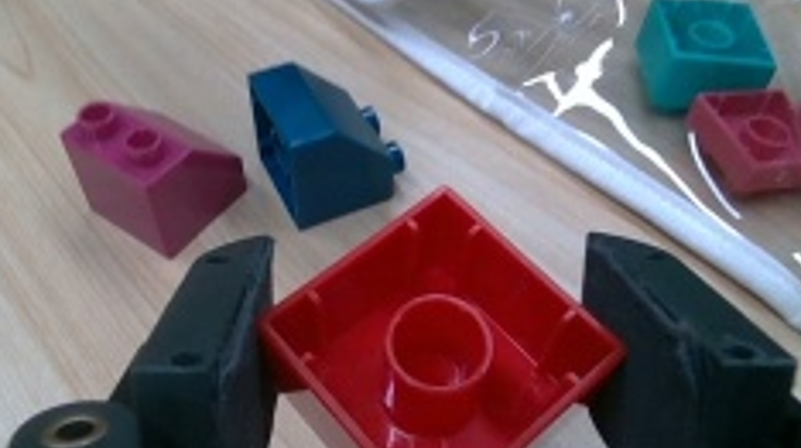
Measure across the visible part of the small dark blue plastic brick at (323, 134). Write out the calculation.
True size ≈ 4.1 cm
Endpoints: (298, 65), (351, 209)
Size in pixels = √((351 - 298)² + (209 - 65)²) = 153 px
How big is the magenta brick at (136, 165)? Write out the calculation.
True size ≈ 4.3 cm
Endpoints: (70, 126), (216, 214)
Size in pixels = √((216 - 70)² + (214 - 126)²) = 170 px
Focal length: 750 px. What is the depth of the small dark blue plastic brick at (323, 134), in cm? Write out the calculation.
Distance from the camera = focal length · true size / size in pixels = 750 · 4.1 / 153 = 20.1 cm
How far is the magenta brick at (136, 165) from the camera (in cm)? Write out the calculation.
Distance from the camera = focal length · true size / size in pixels = 750 · 4.3 / 170 = 19.0 cm
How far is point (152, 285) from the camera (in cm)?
19.2
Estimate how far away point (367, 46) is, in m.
0.253
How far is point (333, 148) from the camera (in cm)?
18.6
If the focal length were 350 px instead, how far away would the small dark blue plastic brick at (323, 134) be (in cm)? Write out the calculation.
Distance from the camera = focal length · true size / size in pixels = 350 · 4.1 / 153 = 9.4 cm
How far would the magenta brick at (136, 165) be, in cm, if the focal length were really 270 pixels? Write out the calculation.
Distance from the camera = focal length · true size / size in pixels = 270 · 4.3 / 170 = 6.8 cm
